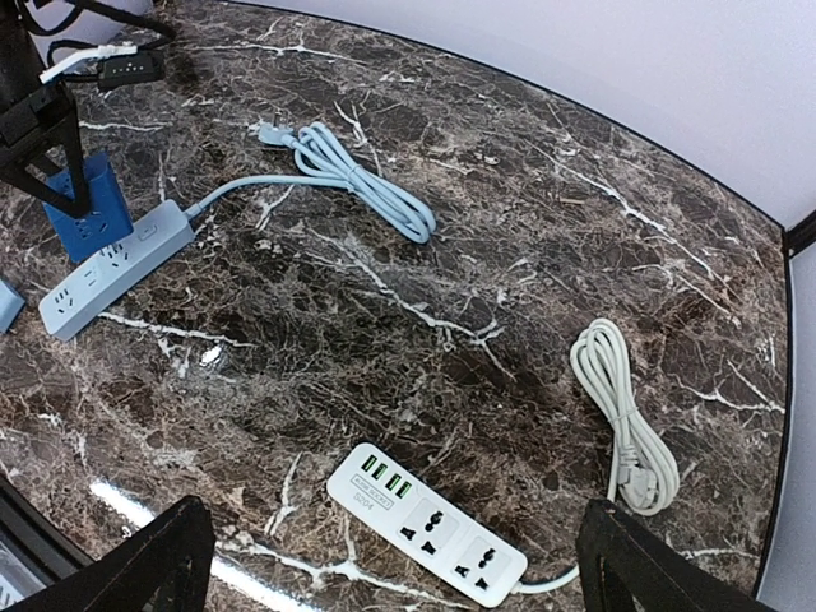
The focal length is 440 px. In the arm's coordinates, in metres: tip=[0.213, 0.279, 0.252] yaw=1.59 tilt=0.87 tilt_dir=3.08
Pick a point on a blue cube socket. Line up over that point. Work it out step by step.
Blue cube socket: at (86, 235)
Spot straight below the gripper: (372, 502)
Offset right in the image ≈ -0.232 m
Offset up in the image ≈ 0.175 m
Image right, in the arm's axes = (cos(yaw), sin(yaw)) = (cos(1.59), sin(1.59)) = (-0.019, 1.000)
Image up, in the arm's axes = (-sin(yaw), cos(yaw)) = (-1.000, -0.019)
Move = offset right * image right + offset up * image up = -0.232 * (-0.019, 1.000) + 0.175 * (-1.000, -0.019) = (-0.171, -0.235) m
Target = tip + move = (0.213, 0.279) + (-0.171, -0.235) = (0.042, 0.044) m
Length of the move = sqrt((-0.171)^2 + (-0.235)^2) = 0.291 m
Lined up before moving (within 0.02 m)? 0.291 >= 0.02, so no
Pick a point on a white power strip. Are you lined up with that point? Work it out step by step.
White power strip: at (370, 483)
Spot straight below the gripper: (372, 502)
Offset right in the image ≈ -0.002 m
Offset up in the image ≈ 0.014 m
Image right, in the arm's axes = (cos(yaw), sin(yaw)) = (cos(1.59), sin(1.59)) = (-0.019, 1.000)
Image up, in the arm's axes = (-sin(yaw), cos(yaw)) = (-1.000, -0.019)
Move = offset right * image right + offset up * image up = -0.002 * (-0.019, 1.000) + 0.014 * (-1.000, -0.019) = (-0.014, -0.002) m
Target = tip + move = (0.213, 0.279) + (-0.014, -0.002) = (0.199, 0.277) m
Length of the move = sqrt((-0.014)^2 + (-0.002)^2) = 0.014 m
Lined up (within 0.02 m)? 0.014 < 0.02, so yes
